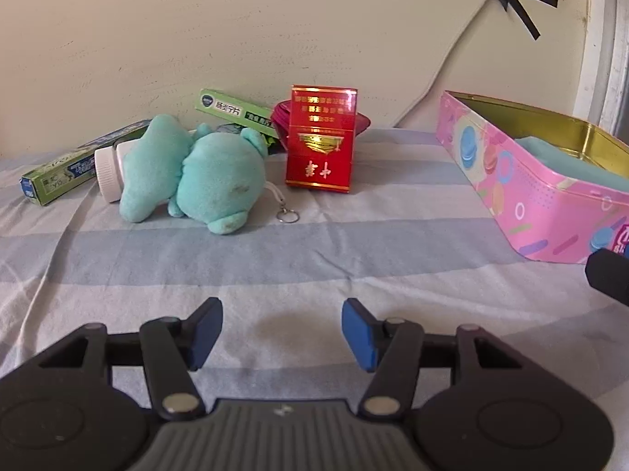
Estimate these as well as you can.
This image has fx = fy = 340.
Prompt: Compared with the red box at pixel (321, 135), is the green box at pixel (67, 172) further right or left in the photo?
Response: left

Prompt: In comparison to the pink tin at pixel (554, 217), how is the red box at pixel (321, 135) placed relative to the camera: closer or farther?
Response: farther

Prompt: Does the plush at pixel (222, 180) have a width above 4 centimetres? (yes/no)
Response: yes

Prompt: Find the pink tin at pixel (554, 217) in the image. Is the plush to the right or left of it?
Response: left

